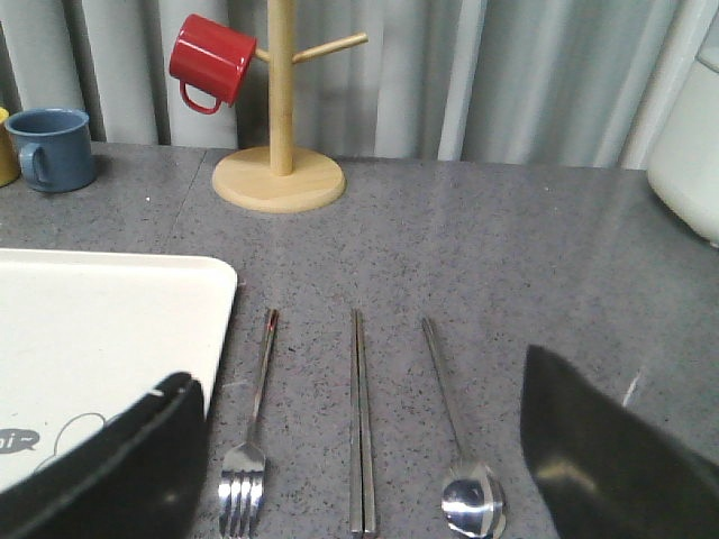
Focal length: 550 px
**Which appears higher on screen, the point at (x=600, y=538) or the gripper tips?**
The gripper tips are higher in the photo.

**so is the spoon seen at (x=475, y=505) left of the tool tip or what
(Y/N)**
N

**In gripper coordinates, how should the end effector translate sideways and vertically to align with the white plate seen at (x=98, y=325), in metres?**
The gripper should go 0.197 metres to the left and 0.123 metres down.

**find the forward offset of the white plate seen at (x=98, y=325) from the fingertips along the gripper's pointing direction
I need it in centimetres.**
Something like 27.2 centimetres.

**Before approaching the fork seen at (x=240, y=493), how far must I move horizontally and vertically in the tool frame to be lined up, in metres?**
To center the fork seen at (x=240, y=493) on the tool axis, the gripper moves 0.068 metres to the left and 0.161 metres down.

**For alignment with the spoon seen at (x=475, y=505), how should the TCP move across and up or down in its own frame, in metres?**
The sideways and vertical offset from the gripper's axis to the spoon seen at (x=475, y=505) is 0.063 metres to the right and 0.171 metres down.

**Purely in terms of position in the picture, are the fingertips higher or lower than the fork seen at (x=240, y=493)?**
In the picture, the fingertips appear higher than the fork seen at (x=240, y=493).

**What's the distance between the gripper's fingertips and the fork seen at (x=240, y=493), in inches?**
Estimated at 8.9 inches.

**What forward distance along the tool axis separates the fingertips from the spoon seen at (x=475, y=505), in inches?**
Around 5.8 inches forward.

